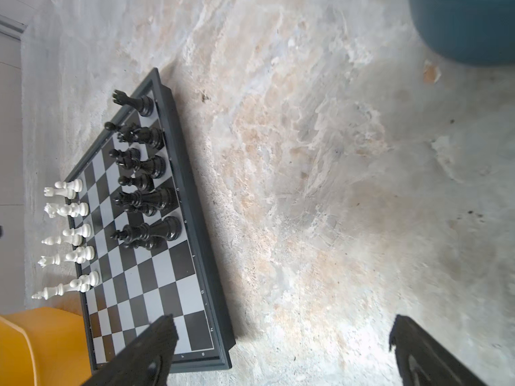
**Question:** If I nudge the white pawn at column 84, row 282 horizontally to increase its separation from the gripper, does it move left or right?
**Answer:** left

**Question:** To slide the board at column 160, row 281 away from the centre of the photo, which side of it should I push, left or right?
**Answer:** right

**Question:** Where would you grab the board at column 160, row 281, its left or right side, to pull it in toward the middle of the image?
**Answer:** right

